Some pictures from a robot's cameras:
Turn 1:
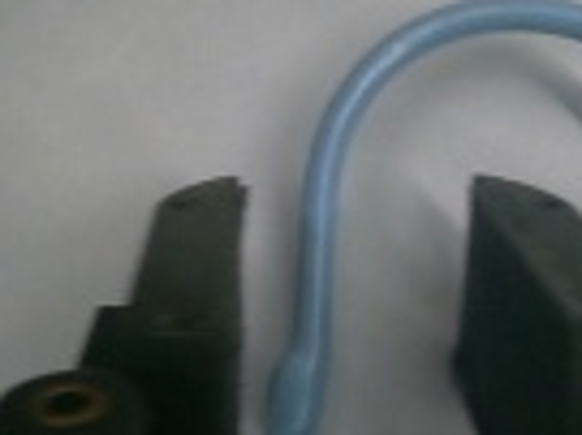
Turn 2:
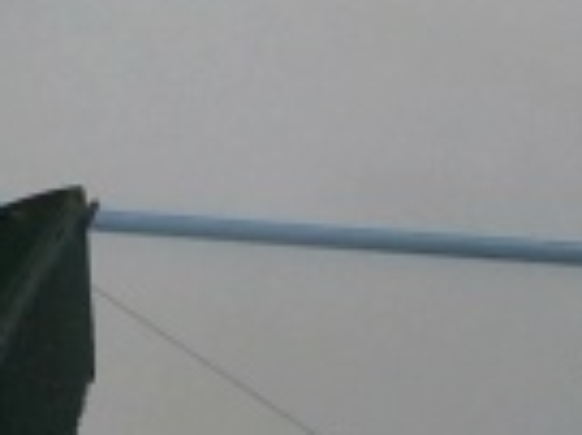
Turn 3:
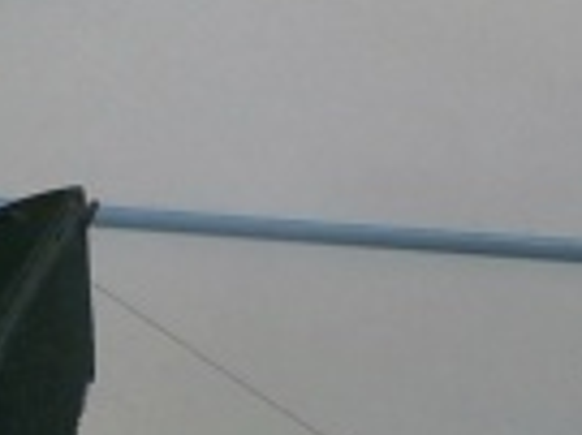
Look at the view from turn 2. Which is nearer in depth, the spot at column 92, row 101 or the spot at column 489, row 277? the spot at column 489, row 277
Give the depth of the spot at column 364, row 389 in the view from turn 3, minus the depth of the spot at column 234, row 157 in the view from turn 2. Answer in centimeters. -5.1 cm
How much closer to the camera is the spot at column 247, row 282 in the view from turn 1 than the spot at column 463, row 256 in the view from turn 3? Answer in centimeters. 10.8 cm
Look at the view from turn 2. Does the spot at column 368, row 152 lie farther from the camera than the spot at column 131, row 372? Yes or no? yes
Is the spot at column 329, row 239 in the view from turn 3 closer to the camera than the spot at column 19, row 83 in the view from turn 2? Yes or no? yes
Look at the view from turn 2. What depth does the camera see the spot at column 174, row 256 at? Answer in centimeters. 23.0 cm
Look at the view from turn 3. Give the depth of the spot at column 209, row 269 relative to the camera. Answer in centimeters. 22.4 cm
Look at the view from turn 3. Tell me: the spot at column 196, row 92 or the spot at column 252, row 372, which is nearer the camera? the spot at column 252, row 372
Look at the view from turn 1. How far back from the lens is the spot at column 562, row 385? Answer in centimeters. 7.2 cm
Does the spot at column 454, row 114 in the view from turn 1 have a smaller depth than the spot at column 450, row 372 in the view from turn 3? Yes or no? yes
